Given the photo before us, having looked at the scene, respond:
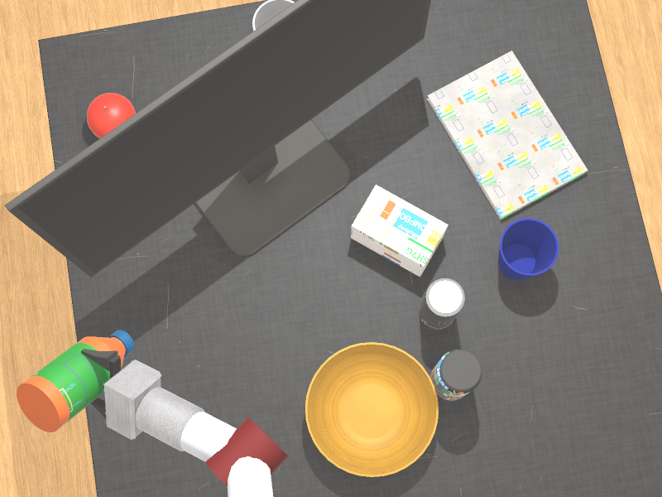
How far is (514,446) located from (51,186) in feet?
2.53

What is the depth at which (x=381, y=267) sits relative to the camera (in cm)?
155.3

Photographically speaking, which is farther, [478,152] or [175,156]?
[478,152]

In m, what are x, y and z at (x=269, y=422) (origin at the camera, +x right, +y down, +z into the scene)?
(-0.089, 0.252, 1.505)

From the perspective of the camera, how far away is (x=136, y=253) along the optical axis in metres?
1.56

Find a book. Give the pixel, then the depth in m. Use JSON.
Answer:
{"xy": [506, 135], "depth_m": 1.579}

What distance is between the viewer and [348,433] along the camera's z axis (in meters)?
1.50

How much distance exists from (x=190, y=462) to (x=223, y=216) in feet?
1.20

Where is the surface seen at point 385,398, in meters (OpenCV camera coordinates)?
(0.079, 0.218, 1.506)

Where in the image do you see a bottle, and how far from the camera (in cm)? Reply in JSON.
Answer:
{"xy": [69, 382], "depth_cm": 112.0}

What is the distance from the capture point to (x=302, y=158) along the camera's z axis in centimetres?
158.2

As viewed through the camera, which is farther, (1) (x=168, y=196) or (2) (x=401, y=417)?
(2) (x=401, y=417)

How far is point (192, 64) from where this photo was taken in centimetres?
162.8

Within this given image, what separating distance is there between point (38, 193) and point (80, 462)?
127.3 cm

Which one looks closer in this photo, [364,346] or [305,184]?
[364,346]

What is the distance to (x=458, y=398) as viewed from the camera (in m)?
1.46

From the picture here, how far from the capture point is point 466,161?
1.58m

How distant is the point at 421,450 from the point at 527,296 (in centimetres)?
28.6

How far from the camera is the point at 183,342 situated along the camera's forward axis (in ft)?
5.03
